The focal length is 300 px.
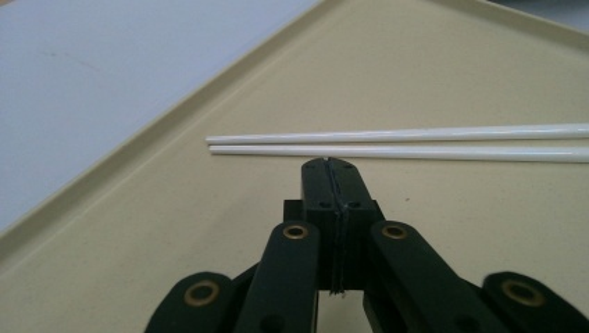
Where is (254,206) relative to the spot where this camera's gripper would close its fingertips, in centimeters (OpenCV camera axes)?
(-2.8, 1.1, 2.9)

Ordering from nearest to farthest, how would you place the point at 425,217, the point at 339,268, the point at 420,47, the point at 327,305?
the point at 339,268 < the point at 327,305 < the point at 425,217 < the point at 420,47

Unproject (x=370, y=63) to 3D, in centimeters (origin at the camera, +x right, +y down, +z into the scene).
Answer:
(4.8, -6.6, 19.2)

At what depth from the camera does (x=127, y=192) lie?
0.15m

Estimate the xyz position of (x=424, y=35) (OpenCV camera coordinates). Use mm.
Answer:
(89, -90, 205)

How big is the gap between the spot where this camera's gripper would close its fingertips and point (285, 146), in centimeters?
5.0

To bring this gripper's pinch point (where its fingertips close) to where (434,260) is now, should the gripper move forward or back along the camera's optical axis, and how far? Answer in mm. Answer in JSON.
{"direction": "back", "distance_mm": 58}

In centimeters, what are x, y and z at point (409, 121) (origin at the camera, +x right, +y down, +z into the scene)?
(6.3, -2.5, 16.6)

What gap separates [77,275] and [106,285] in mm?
15

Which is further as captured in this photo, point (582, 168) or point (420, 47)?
point (420, 47)

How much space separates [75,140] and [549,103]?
268 millimetres

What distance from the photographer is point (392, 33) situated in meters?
0.21

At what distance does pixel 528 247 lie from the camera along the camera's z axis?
12.7cm

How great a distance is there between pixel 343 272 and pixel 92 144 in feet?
0.53

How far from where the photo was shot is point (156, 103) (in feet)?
0.60

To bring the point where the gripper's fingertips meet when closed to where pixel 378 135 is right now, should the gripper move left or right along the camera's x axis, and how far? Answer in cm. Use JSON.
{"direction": "right", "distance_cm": 3.5}

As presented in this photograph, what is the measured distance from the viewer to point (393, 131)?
16.0 centimetres

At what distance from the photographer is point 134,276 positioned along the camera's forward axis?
0.13 metres

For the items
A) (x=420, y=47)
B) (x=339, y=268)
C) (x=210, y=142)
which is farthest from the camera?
(x=420, y=47)

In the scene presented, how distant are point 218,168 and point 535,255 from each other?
0.482ft

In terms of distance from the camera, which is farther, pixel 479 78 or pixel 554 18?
pixel 554 18

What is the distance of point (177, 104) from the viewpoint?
0.540 ft

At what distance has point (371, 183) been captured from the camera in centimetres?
14.6

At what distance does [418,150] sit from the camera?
5.99 inches

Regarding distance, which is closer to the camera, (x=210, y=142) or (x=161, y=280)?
(x=161, y=280)

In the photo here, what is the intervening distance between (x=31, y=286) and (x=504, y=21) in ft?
1.00

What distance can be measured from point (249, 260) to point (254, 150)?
0.06 meters
